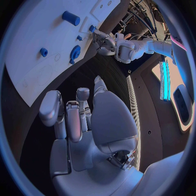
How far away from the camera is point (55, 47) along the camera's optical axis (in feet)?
0.342

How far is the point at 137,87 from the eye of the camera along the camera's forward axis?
1850 mm

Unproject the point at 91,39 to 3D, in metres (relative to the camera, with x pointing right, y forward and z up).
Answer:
(-0.032, 0.263, 0.284)

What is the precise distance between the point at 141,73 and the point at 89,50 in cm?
271.5

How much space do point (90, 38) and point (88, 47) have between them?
0.091 metres

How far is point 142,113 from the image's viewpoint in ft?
4.233

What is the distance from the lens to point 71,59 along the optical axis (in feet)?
0.707

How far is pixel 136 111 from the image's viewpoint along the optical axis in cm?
146.3

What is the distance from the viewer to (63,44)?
121mm

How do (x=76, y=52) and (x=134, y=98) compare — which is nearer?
(x=76, y=52)

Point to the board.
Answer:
(24, 69)

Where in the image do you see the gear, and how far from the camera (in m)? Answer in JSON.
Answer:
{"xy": [74, 52], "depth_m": 0.202}

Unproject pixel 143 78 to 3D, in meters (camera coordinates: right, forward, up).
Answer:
(1.962, 1.744, 0.637)

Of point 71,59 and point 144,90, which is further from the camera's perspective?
point 144,90

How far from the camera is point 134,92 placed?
6.189 feet

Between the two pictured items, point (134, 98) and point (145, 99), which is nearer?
point (145, 99)

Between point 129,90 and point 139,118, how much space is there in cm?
112.0

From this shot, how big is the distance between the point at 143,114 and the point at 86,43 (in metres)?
1.859

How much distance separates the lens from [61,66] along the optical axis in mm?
194
